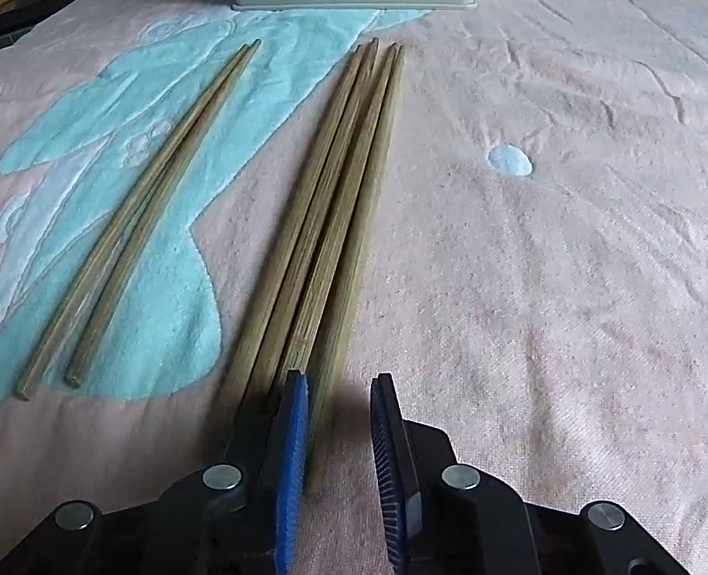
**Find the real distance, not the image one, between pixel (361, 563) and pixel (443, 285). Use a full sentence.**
Between pixel (361, 563) and pixel (443, 285), the distance is 3.6 inches.

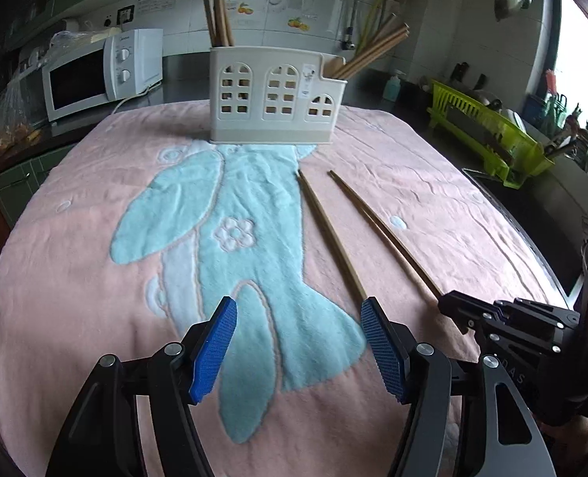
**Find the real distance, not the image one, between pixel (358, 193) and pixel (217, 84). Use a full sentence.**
Between pixel (358, 193) and pixel (217, 84), the distance is 9.2 inches.

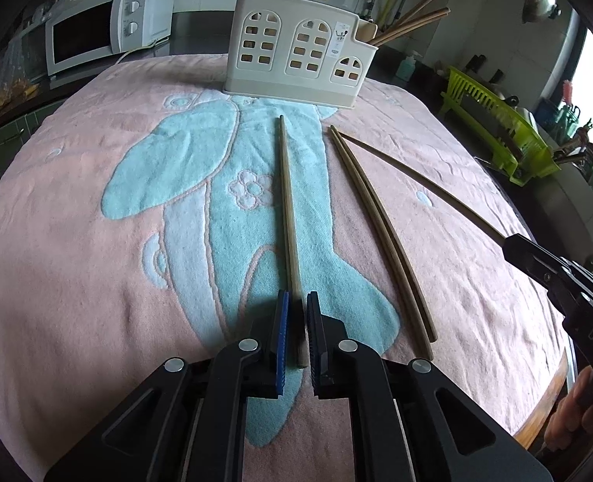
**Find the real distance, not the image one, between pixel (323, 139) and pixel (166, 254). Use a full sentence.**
Between pixel (323, 139) and pixel (166, 254), the distance is 7.6 inches.

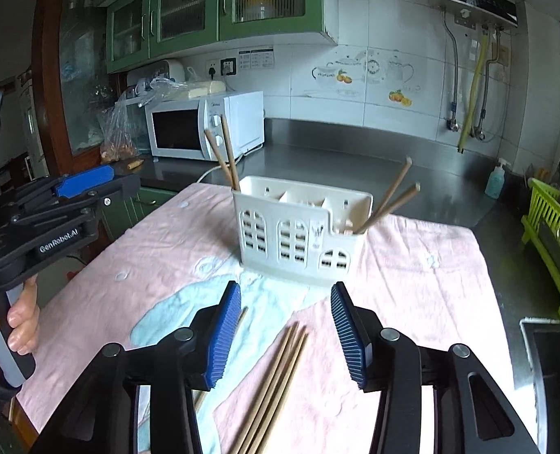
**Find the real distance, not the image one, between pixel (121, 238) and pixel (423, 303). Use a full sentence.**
Between pixel (121, 238) and pixel (423, 303), the distance is 24.3 inches.

